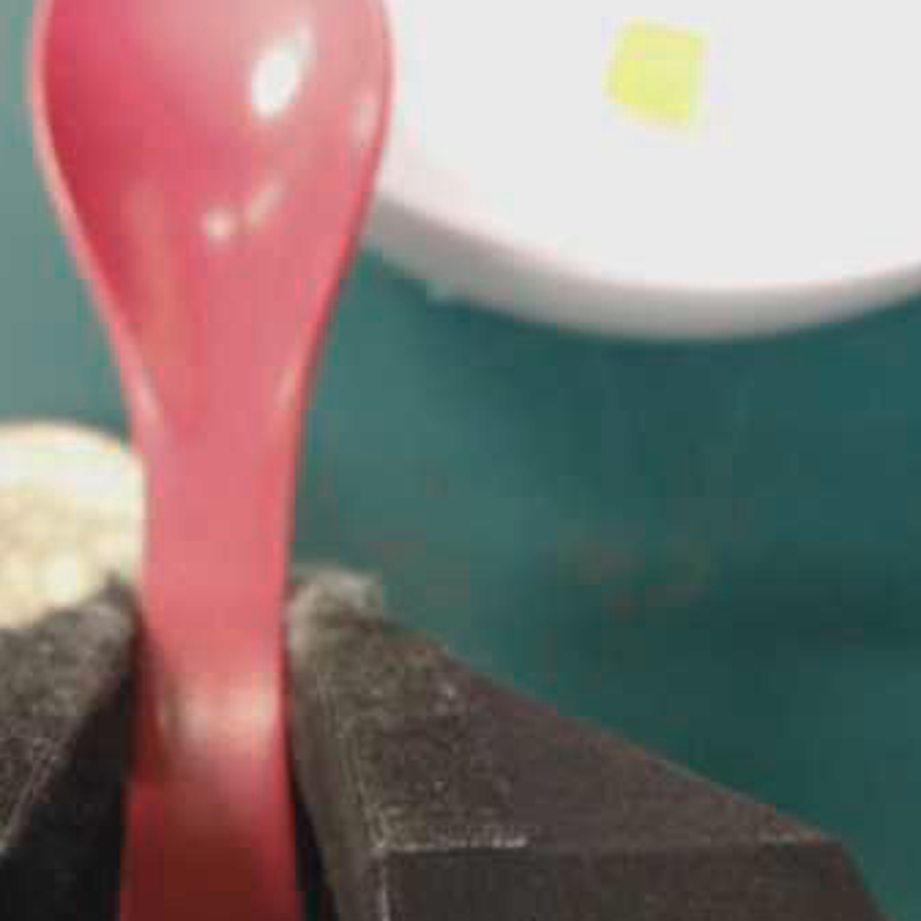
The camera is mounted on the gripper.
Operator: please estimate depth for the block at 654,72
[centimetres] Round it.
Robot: Roughly 27 centimetres
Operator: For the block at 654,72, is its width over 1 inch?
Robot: Nope
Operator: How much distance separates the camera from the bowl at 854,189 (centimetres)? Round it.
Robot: Roughly 27 centimetres
